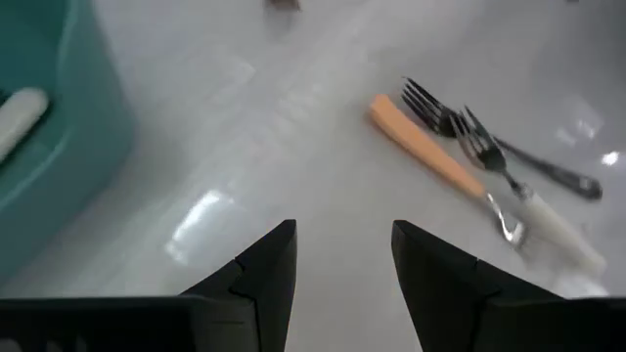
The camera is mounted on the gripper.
the move, not forward, that aims the claw at the white-handled fork near (20, 116), in centimeters? A rough figure will do.
=> Left: 18 centimeters; up: 3 centimeters.
How far is the white-handled fork near (20, 116) from where the picture was taken, in centimeters? A rough figure will do.
=> About 18 centimeters.
